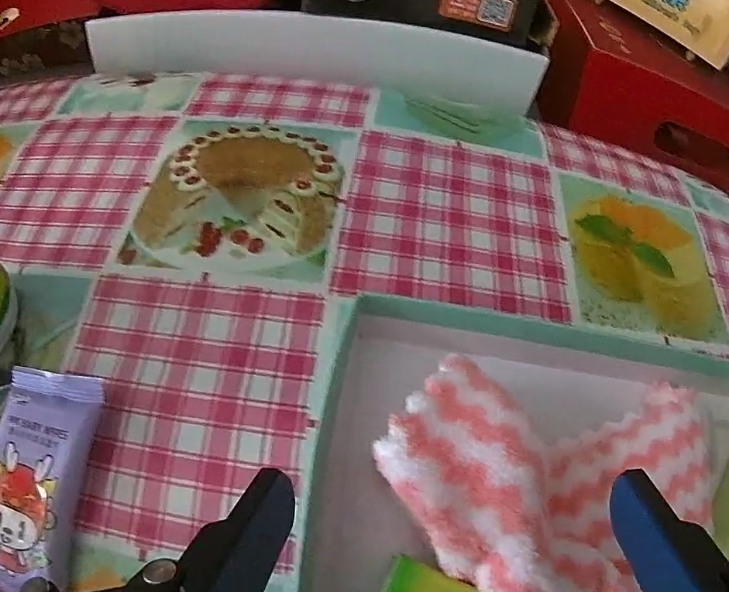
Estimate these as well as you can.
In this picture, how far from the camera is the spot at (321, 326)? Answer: In camera coordinates, the spot at (321, 326) has a depth of 213 mm.
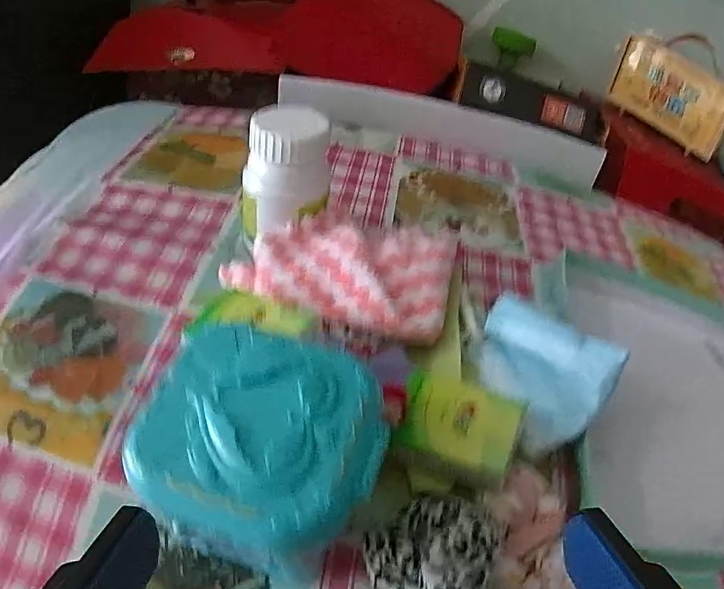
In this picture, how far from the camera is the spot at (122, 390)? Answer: In camera coordinates, the spot at (122, 390) has a depth of 244 mm.
